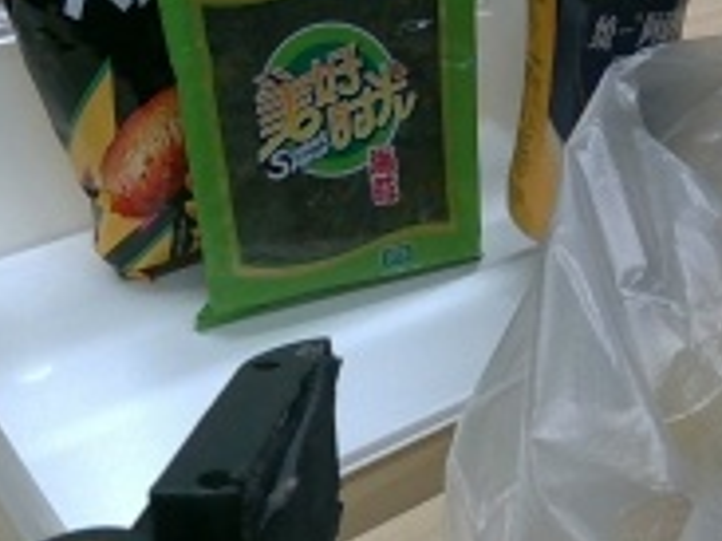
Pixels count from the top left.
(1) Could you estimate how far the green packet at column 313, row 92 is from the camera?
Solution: 29.3 cm
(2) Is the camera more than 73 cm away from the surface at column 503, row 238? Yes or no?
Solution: No
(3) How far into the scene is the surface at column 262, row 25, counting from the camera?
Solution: 27.9 cm
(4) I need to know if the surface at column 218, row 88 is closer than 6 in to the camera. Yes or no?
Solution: No
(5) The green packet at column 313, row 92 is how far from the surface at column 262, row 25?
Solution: 2.7 cm
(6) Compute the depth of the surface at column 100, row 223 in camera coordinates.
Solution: 33.2 cm
